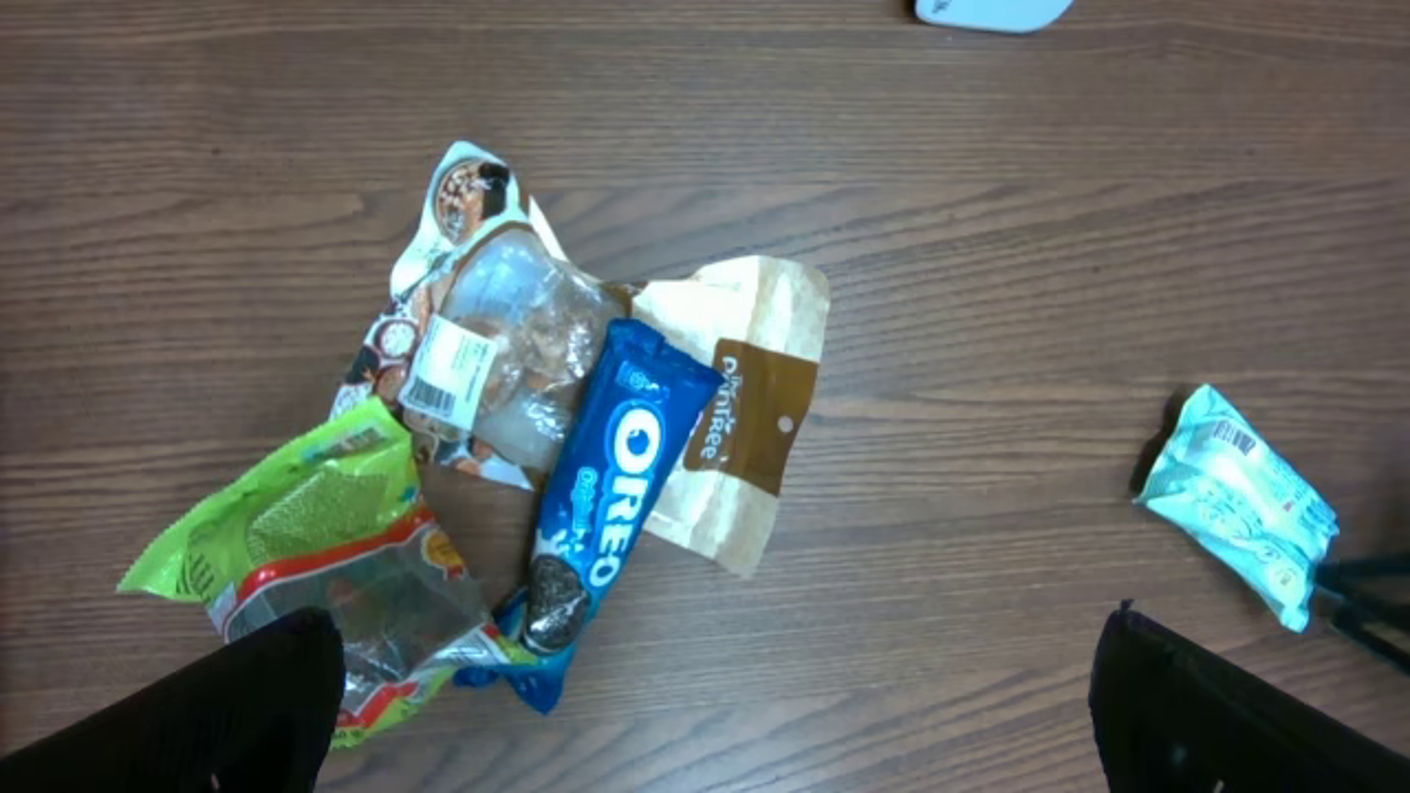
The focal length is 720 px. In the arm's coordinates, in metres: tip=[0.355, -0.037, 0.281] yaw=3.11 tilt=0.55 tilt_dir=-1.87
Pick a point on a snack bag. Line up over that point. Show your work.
Snack bag: at (316, 536)
Spot straight below the gripper: (623, 509)
Offset right in the image ≈ -0.133 m
Offset up in the image ≈ -0.012 m
Image right, in the arm's axes = (cos(yaw), sin(yaw)) = (cos(3.11), sin(3.11)) = (-1.000, 0.032)
Image up, in the arm's axes = (-sin(yaw), cos(yaw)) = (-0.032, -1.000)
Move = offset right × image right + offset up × image up = -0.133 × (-1.000, 0.032) + (-0.012) × (-0.032, -1.000) = (0.133, 0.008) m
Target = tip + move = (0.355, -0.037) + (0.133, 0.008) = (0.488, -0.029) m
Length of the move = √(0.133² + 0.008²) = 0.133 m
Lined up already (within 0.02 m)? 0.133 ≥ 0.02, so no
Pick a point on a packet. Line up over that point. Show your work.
Packet: at (1226, 487)
Spot straight below the gripper: (623, 509)
Offset right in the image ≈ 0.338 m
Offset up in the image ≈ 0.008 m
Image right, in the arm's axes = (cos(yaw), sin(yaw)) = (cos(3.11), sin(3.11)) = (-1.000, 0.032)
Image up, in the arm's axes = (-sin(yaw), cos(yaw)) = (-0.032, -1.000)
Move = offset right × image right + offset up × image up = 0.338 × (-1.000, 0.032) + 0.008 × (-0.032, -1.000) = (-0.338, 0.003) m
Target = tip + move = (0.355, -0.037) + (-0.338, 0.003) = (0.017, -0.034) m
Length of the move = √((-0.338)² + 0.003²) = 0.338 m
Lined up already (within 0.02 m)? 0.338 ≥ 0.02, so no
